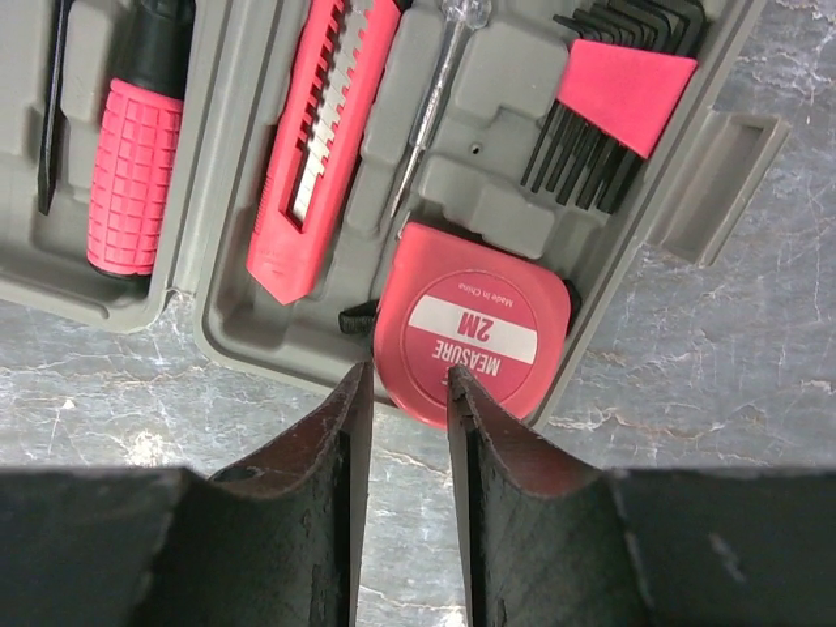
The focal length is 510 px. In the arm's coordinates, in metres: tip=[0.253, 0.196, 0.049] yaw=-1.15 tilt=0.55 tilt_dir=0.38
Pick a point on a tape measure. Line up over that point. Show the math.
Tape measure: pixel (470, 333)
Where the gripper would land: (408, 369)
Gap right in the picture ≈ 0.018 m
Gap up in the picture ≈ 0.009 m
Picture right, in the arm's axes = (cos(yaw), sin(yaw)) = (cos(-1.15), sin(-1.15)) = (0.408, -0.913)
Picture up, in the arm's axes = (-sin(yaw), cos(yaw)) = (0.913, 0.408)
Move = gap right × picture right + gap up × picture up = 0.018 × (0.408, -0.913) + 0.009 × (0.913, 0.408) = (0.016, -0.013) m
Target = tip + move = (0.253, 0.196) + (0.016, -0.013) = (0.269, 0.183) m
Distance to move = √(0.016² + (-0.013)²) = 0.021 m
Lined up already (within 0.02 m)? 0.021 ≥ 0.02, so no
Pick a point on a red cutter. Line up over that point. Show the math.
Red cutter: pixel (315, 145)
Where the gripper would land: (408, 369)
Gap right in the picture ≈ -0.026 m
Gap up in the picture ≈ 0.064 m
Picture right, in the arm's axes = (cos(yaw), sin(yaw)) = (cos(-1.15), sin(-1.15)) = (0.408, -0.913)
Picture up, in the arm's axes = (-sin(yaw), cos(yaw)) = (0.913, 0.408)
Move = gap right × picture right + gap up × picture up = -0.026 × (0.408, -0.913) + 0.064 × (0.913, 0.408) = (0.048, 0.050) m
Target = tip + move = (0.253, 0.196) + (0.048, 0.050) = (0.301, 0.246) m
Distance to move = √(0.048² + 0.050²) = 0.069 m
Lined up already (within 0.02 m)? 0.069 ≥ 0.02, so no
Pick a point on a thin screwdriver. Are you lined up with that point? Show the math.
Thin screwdriver: pixel (438, 92)
Where the gripper would land: (408, 369)
Gap right in the picture ≈ 0.010 m
Gap up in the picture ≈ 0.078 m
Picture right, in the arm's axes = (cos(yaw), sin(yaw)) = (cos(-1.15), sin(-1.15)) = (0.408, -0.913)
Picture up, in the arm's axes = (-sin(yaw), cos(yaw)) = (0.913, 0.408)
Move = gap right × picture right + gap up × picture up = 0.010 × (0.408, -0.913) + 0.078 × (0.913, 0.408) = (0.075, 0.023) m
Target = tip + move = (0.253, 0.196) + (0.075, 0.023) = (0.328, 0.219) m
Distance to move = √(0.075² + 0.023²) = 0.078 m
Lined up (within 0.02 m)? 0.078 ≥ 0.02, so no
